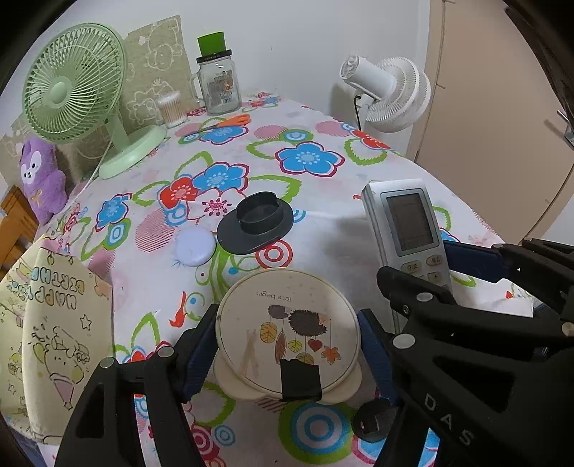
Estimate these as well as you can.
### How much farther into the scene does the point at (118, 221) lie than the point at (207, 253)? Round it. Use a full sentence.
The point at (118, 221) sits deeper in the scene than the point at (207, 253), by 5 cm.

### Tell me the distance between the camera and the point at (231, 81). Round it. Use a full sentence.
The point at (231, 81) lies at roughly 33 cm from the camera.

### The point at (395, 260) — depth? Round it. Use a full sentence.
Seen from the camera, the point at (395, 260) lies at a depth of 12 cm.

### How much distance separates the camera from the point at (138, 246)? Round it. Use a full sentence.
Along the camera's viewing axis, the point at (138, 246) is 20 cm out.

